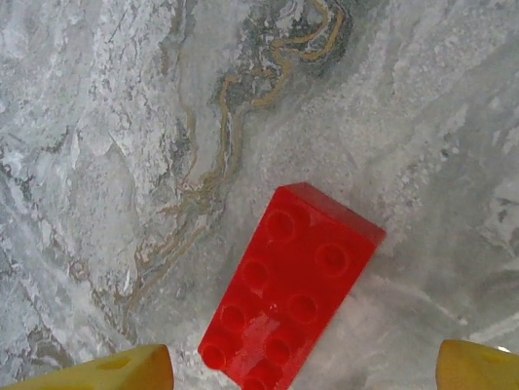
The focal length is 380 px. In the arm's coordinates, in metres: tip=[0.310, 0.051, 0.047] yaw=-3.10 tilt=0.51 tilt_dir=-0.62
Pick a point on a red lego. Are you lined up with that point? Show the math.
Red lego: pixel (310, 251)
Where the gripper would land: (327, 336)
Gap right in the picture ~ -0.004 m
Gap up in the picture ~ 0.025 m
Picture right, in the arm's axes = (cos(yaw), sin(yaw)) = (cos(-3.10), sin(-3.10)) = (-0.999, -0.042)
Picture up, in the arm's axes = (-sin(yaw), cos(yaw)) = (0.042, -0.999)
Move = gap right * picture right + gap up * picture up = -0.004 * (-0.999, -0.042) + 0.025 * (0.042, -0.999) = (0.005, -0.025) m
Goal = tip + move = (0.310, 0.051) + (0.005, -0.025) = (0.315, 0.026) m
Distance to move = sqrt(0.005**2 + (-0.025)**2) = 0.025 m
Lined up (within 0.02 m)? 0.025 >= 0.02, so no
